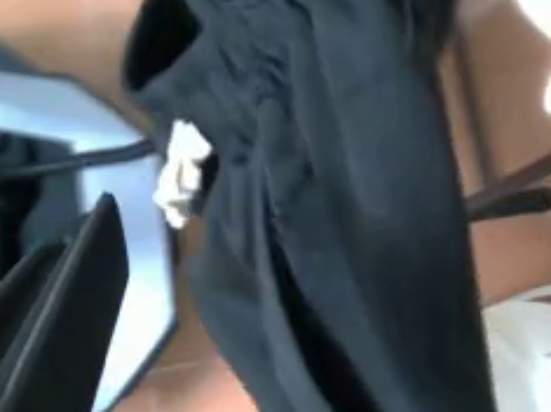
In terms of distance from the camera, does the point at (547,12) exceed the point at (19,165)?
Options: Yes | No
Yes
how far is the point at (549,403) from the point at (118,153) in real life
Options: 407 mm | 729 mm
729 mm
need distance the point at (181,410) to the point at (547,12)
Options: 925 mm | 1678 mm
925 mm
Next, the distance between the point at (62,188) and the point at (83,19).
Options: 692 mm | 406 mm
406 mm
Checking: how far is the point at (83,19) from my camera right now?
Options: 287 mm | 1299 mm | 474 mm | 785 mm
1299 mm
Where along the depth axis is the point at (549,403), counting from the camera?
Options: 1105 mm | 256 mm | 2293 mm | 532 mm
1105 mm
